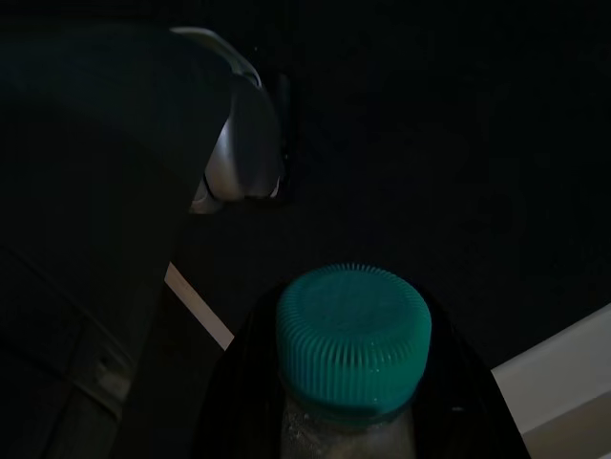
Judging by the image, how wide do you think the green ribbed cap at [353, 325] is? Answer in meters.
Answer: 0.026
